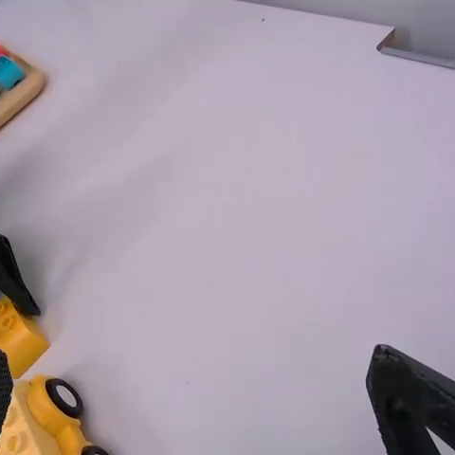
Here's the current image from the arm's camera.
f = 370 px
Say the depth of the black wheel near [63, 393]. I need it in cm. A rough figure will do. About 22 cm
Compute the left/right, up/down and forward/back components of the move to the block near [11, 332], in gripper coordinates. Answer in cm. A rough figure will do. 12 cm left, then 10 cm down, then 13 cm forward
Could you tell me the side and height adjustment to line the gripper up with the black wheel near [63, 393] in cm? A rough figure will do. 7 cm left, then 11 cm down
